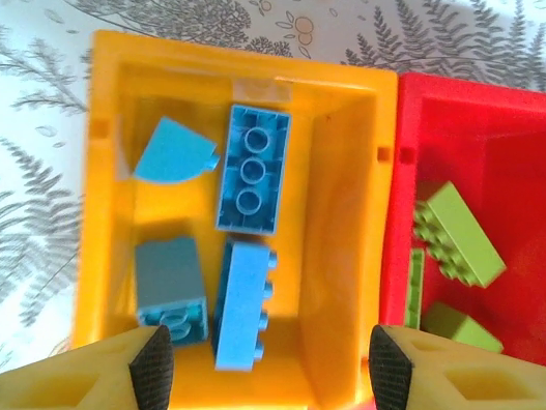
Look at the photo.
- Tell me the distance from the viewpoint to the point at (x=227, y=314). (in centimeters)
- Around 20.0 cm.
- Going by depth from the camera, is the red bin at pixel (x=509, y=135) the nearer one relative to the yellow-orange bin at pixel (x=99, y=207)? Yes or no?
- no
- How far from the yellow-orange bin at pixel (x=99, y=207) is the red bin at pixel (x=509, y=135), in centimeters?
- Roughly 23.1 cm.
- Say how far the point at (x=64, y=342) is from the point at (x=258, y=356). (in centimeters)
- Around 10.5 cm.
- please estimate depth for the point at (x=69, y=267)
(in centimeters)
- Its depth is about 21.3 cm.
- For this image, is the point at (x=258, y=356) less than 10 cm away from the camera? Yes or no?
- no
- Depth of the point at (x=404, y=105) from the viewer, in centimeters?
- Close to 16.7 cm.
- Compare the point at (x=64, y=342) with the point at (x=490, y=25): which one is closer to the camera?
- The point at (x=64, y=342) is nearer the lens.
